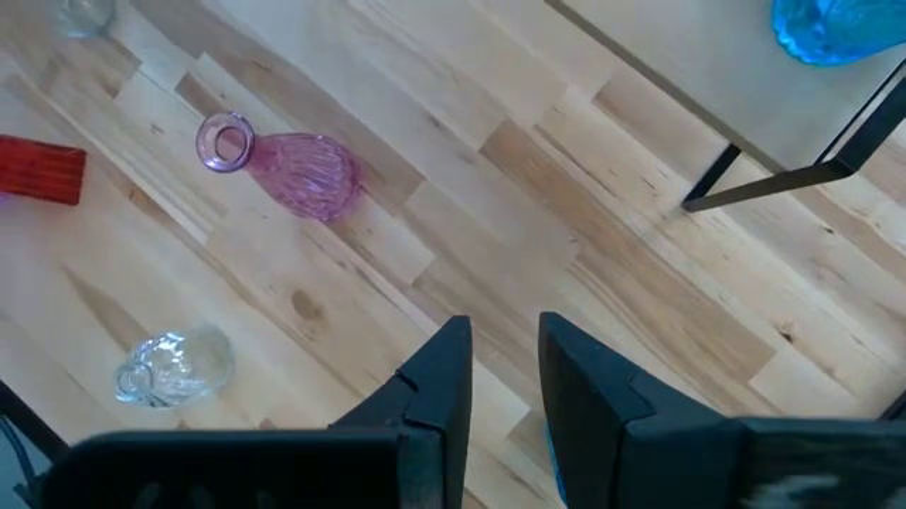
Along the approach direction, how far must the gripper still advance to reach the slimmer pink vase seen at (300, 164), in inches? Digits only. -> 8.6
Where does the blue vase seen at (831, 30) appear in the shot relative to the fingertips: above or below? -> above
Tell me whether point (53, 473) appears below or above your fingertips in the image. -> below
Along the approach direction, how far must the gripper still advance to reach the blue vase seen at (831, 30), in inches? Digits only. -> 4.6
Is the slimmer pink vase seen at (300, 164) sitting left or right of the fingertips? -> left
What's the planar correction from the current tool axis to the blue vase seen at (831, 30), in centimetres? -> right by 14.5; up by 7.7
